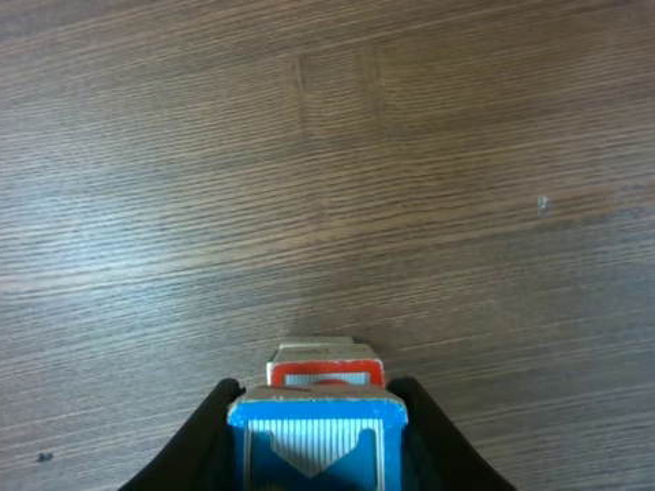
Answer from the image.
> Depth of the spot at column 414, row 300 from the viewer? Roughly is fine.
8 in from the camera.
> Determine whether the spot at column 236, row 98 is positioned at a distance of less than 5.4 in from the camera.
nope
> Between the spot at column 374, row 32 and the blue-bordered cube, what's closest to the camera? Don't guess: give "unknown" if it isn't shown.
That's the blue-bordered cube.
